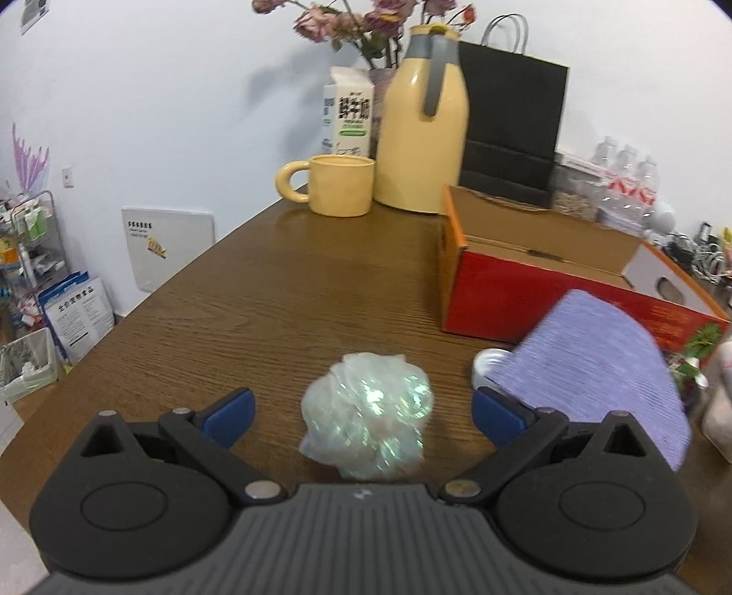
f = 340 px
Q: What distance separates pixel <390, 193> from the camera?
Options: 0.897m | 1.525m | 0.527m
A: 0.527m
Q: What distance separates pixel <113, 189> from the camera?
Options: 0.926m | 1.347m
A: 0.926m
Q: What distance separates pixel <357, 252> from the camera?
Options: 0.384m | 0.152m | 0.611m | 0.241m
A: 0.384m
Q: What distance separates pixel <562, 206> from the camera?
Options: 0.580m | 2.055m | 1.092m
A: 0.580m
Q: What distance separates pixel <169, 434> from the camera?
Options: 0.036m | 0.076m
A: 0.076m
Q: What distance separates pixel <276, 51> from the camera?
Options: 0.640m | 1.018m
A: 0.640m
